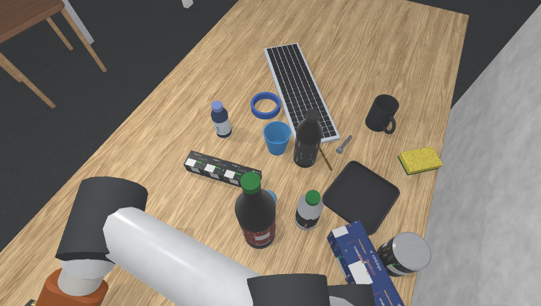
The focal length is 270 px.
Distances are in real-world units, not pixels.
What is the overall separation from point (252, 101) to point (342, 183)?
1.201 ft

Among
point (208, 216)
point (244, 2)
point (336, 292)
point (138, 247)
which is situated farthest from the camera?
point (244, 2)

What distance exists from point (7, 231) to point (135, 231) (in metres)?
1.452

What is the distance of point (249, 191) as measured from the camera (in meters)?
0.405

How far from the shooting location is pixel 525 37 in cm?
99.6

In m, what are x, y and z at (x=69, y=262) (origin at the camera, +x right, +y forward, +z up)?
(-0.270, 0.368, -0.147)

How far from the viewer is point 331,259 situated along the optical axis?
63.3cm

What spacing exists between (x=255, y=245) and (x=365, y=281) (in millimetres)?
241

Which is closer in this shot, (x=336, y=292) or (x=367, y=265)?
(x=336, y=292)

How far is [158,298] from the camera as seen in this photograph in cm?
59.6

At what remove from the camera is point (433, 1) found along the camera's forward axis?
2.183 meters

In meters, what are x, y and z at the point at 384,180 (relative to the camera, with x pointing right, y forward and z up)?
(0.299, 0.719, -0.073)

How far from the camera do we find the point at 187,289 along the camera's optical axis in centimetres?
29.3

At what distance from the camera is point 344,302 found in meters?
0.373

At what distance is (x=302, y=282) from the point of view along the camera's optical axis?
268mm

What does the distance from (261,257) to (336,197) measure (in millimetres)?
240

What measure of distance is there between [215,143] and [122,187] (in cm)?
42.8

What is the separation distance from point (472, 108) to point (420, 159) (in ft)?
2.315

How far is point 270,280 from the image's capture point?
10.66 inches

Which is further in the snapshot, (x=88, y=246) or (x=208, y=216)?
(x=208, y=216)

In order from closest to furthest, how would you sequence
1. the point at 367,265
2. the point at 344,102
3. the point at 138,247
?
the point at 138,247
the point at 367,265
the point at 344,102

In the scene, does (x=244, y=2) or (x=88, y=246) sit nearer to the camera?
(x=88, y=246)

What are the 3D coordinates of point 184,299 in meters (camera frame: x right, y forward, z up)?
(-0.093, 0.294, -0.158)
